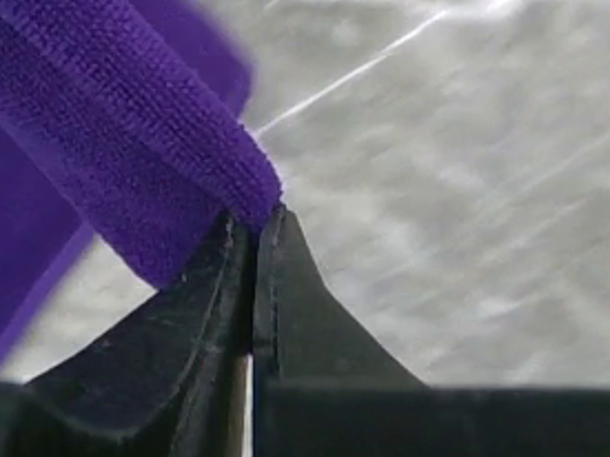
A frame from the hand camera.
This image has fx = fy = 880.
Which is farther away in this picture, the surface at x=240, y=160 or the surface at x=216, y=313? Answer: the surface at x=240, y=160
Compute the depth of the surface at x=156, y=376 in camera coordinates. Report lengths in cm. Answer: 8.1 centimeters
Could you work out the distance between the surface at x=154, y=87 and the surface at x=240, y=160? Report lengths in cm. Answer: 1.8 centimeters
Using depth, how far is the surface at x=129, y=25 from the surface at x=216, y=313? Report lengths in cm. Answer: 5.0 centimeters
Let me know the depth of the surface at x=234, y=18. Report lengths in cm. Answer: 25.5 centimeters
